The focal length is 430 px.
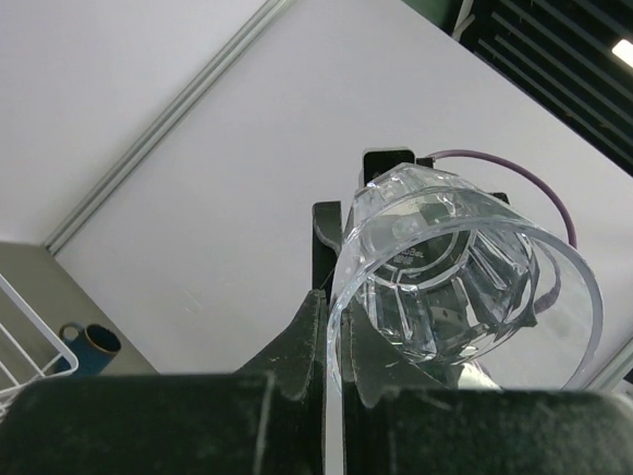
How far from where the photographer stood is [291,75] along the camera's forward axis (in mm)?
940

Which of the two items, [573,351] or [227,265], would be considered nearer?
[573,351]

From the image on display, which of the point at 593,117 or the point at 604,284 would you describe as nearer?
the point at 604,284

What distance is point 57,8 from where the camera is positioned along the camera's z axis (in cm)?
63.2

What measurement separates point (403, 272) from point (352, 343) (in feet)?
0.272

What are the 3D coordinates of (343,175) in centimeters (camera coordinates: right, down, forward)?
(5.8, -12.9, 89.9)

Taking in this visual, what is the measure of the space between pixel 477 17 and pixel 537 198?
230.8 cm

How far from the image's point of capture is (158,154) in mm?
967

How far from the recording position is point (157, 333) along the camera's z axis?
0.923 metres

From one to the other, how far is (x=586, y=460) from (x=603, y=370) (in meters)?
0.943

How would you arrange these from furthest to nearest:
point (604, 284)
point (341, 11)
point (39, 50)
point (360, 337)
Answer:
point (341, 11) → point (604, 284) → point (39, 50) → point (360, 337)

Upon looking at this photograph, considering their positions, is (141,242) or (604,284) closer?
(604,284)

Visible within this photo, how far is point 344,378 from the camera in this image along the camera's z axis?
0.075 m

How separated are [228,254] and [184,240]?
10.4 cm

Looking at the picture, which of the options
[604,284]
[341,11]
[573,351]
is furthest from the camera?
[341,11]

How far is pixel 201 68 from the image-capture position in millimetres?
950

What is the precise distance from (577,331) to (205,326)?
85.4 cm

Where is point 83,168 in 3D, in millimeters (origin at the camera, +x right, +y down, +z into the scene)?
(-483, -143, 895)

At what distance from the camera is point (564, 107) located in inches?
106.38

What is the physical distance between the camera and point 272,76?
0.946 meters

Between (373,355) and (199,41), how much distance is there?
3.105 ft

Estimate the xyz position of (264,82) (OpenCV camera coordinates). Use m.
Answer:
(-0.115, -0.342, 0.948)

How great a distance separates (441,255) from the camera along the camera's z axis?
0.168m
